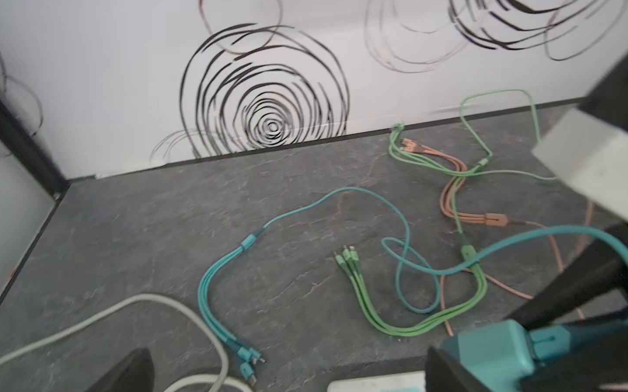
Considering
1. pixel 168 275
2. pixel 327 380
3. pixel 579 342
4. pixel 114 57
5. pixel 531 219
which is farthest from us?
pixel 114 57

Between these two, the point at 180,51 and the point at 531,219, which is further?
the point at 180,51

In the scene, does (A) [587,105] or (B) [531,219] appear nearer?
(A) [587,105]

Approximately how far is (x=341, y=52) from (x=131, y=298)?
472mm

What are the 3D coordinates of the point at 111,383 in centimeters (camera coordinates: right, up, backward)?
(-5.2, -4.5, -7.1)

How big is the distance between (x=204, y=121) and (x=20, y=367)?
41.0 centimetres

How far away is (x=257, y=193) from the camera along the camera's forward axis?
0.469 m

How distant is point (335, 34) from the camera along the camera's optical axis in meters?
0.486

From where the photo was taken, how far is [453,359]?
89 millimetres

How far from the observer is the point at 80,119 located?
19.41 inches

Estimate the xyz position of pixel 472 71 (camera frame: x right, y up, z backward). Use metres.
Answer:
(0.288, 0.214, -0.565)

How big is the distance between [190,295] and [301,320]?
0.142 metres

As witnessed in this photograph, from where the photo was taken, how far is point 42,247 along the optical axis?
408mm

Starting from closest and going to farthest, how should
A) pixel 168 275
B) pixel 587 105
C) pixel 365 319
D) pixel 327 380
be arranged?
1. pixel 587 105
2. pixel 327 380
3. pixel 365 319
4. pixel 168 275

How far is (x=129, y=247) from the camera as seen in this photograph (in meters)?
0.406

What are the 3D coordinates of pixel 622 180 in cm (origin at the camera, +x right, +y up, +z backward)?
(9.5, 0.5, -10.0)

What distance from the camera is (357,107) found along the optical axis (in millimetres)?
574

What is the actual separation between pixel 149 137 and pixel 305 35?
13.31 inches

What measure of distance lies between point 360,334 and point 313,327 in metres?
0.051

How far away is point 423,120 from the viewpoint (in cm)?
60.9

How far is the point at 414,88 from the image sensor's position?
22.32 inches

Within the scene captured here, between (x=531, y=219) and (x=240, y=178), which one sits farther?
(x=240, y=178)

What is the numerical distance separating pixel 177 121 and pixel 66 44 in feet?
0.627
